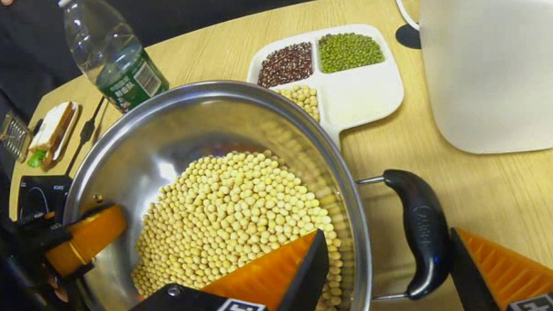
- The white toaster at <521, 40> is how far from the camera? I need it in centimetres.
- Approximately 8.9 centimeters.
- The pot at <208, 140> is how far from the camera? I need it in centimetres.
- Approximately 26.3 centimeters.
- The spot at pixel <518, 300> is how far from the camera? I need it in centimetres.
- Approximately 6.1 centimeters.
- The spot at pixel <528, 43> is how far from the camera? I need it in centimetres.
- Approximately 8.8 centimeters.
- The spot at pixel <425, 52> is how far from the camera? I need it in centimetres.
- Approximately 23.5 centimeters.
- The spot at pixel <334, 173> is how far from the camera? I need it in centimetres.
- Approximately 14.8 centimeters.
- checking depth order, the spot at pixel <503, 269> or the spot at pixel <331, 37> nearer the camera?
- the spot at pixel <503, 269>
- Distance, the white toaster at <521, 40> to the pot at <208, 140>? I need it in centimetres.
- roughly 25.0 centimeters
